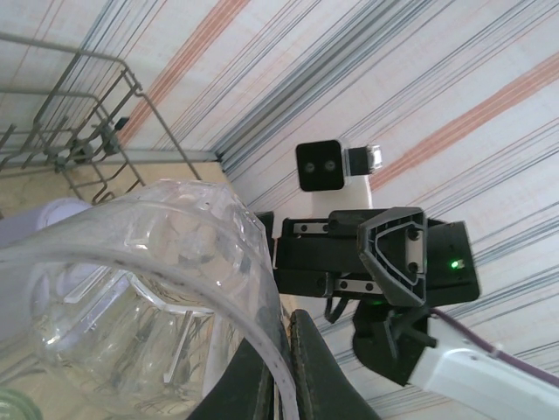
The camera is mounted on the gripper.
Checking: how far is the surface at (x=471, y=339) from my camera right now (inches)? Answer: 12.8 inches
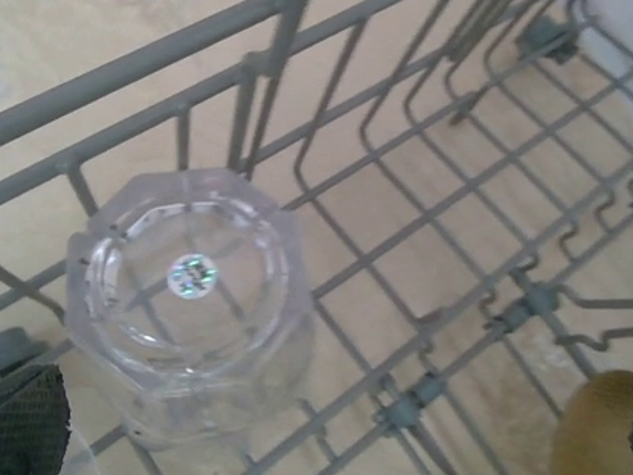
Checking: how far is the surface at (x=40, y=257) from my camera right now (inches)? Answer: 11.3 inches
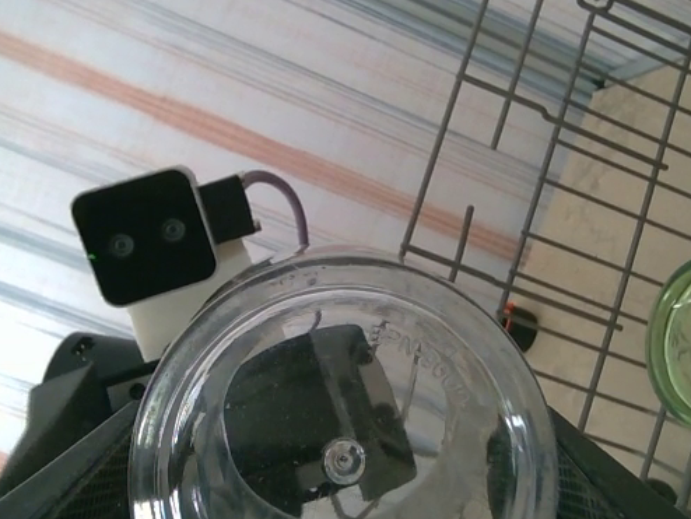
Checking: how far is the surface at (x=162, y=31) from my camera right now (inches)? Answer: 27.4 inches
